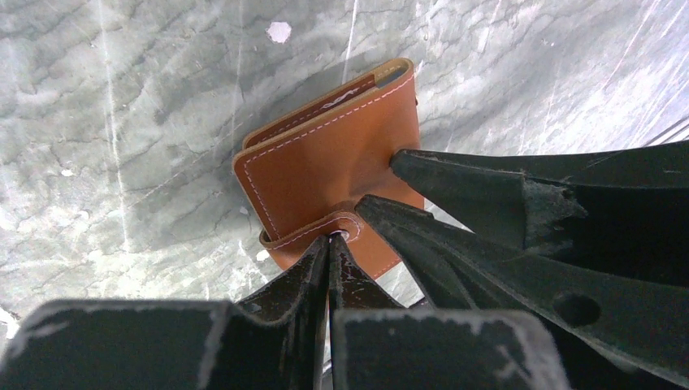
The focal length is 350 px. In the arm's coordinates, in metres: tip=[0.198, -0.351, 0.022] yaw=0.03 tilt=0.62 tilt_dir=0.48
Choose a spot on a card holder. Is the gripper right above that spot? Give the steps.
Card holder: at (325, 171)
Where the gripper would land: (308, 214)
Error right in the picture ≈ 0.001 m
Error up in the picture ≈ 0.032 m
Picture right, in the arm's axes = (cos(yaw), sin(yaw)) = (cos(0.03), sin(0.03)) = (1.000, 0.030)
Picture up, in the arm's axes = (-sin(yaw), cos(yaw)) = (-0.030, 1.000)
Move = error right × picture right + error up × picture up = 0.001 × (1.000, 0.030) + 0.032 × (-0.030, 1.000) = (0.000, 0.032) m
Goal = tip + move = (0.198, -0.351) + (0.000, 0.032) = (0.198, -0.319) m
Length of the move = √(0.000² + 0.032²) = 0.032 m
Lined up (within 0.02 m)? 0.032 ≥ 0.02, so no
